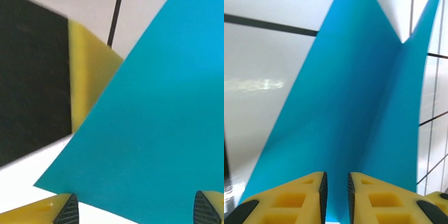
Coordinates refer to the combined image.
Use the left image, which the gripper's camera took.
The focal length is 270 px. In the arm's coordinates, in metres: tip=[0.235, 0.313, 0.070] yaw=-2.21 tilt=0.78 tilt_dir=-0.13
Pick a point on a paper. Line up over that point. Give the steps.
Paper: pixel (220, 90)
Spot straight below the gripper: (182, 190)
Offset right in the image ~ 0.023 m
Offset up in the image ~ 0.051 m
Image right, in the arm's axes = (cos(yaw), sin(yaw)) = (cos(-2.21), sin(-2.21)) = (-0.597, -0.803)
Image up, in the arm's axes = (-sin(yaw), cos(yaw)) = (0.803, -0.597)
Move = offset right * image right + offset up * image up = 0.023 * (-0.597, -0.803) + 0.051 * (0.803, -0.597) = (0.027, -0.049) m
Goal = tip + move = (0.235, 0.313) + (0.027, -0.049) = (0.262, 0.264) m
Length of the move = sqrt(0.027**2 + (-0.049)**2) = 0.056 m
Lined up before moving (within 0.02 m)? 0.056 >= 0.02, so no
